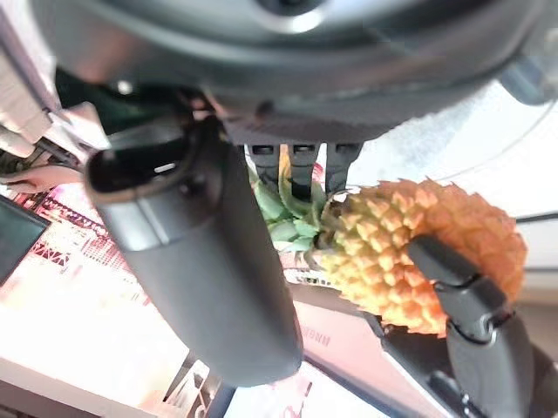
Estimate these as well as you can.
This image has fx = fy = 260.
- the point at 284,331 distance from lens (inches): 3.2
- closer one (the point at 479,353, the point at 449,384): point at 479,353
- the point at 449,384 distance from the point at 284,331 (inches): 8.1
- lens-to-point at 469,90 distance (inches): 3.6
